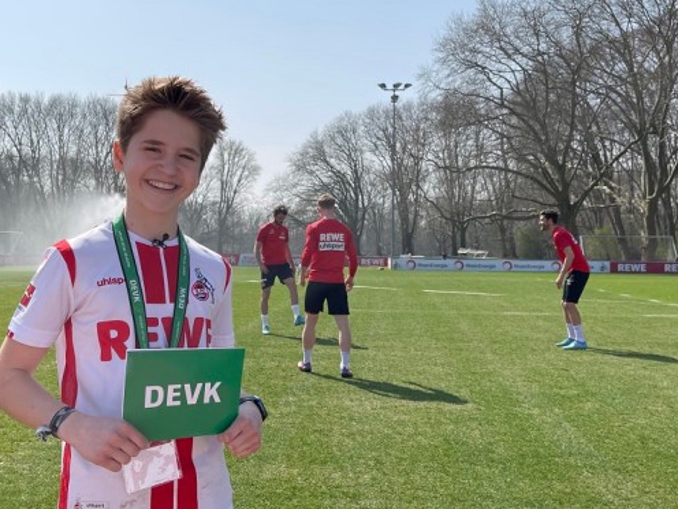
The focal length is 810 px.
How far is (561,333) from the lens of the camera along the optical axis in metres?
13.5

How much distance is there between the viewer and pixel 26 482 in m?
4.64

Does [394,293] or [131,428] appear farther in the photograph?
[394,293]

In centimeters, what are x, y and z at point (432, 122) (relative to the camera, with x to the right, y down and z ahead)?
(583, -823, 5072)

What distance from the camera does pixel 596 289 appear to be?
27.6 m

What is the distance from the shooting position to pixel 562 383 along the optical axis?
8.47 meters

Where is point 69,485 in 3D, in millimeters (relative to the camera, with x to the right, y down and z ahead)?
(-652, 556, 1940)

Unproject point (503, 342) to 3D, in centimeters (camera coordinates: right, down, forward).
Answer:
(242, 130, 1199)

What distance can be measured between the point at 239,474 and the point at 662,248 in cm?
4709

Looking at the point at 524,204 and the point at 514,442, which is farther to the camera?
the point at 524,204

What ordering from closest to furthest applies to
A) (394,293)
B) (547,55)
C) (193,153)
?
(193,153) → (394,293) → (547,55)

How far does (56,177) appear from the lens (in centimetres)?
7669

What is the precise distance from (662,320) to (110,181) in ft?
217

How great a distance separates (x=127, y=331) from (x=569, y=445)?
15.0 ft

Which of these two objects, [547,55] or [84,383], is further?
[547,55]

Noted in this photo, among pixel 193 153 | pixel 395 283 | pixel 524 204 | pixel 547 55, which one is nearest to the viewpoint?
pixel 193 153

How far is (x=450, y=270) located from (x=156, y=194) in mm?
44617

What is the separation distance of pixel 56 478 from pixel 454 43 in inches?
1767

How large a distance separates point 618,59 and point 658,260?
39.3 ft

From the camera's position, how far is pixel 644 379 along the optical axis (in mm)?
8847

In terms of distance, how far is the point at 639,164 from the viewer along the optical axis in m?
54.7

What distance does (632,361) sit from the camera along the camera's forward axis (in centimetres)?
1027

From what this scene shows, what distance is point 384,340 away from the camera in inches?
480
